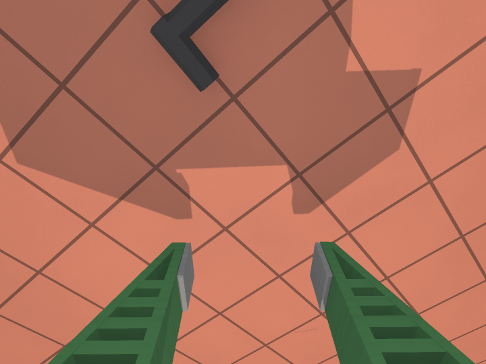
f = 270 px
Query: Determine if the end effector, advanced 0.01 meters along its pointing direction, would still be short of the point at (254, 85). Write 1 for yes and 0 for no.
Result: 1
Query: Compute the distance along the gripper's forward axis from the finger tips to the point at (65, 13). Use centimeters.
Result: 2.1 centimeters.
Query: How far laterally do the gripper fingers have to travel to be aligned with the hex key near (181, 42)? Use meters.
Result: 0.020 meters left.
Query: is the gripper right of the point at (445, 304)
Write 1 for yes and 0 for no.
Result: 0
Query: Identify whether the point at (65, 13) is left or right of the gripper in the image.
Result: Left.
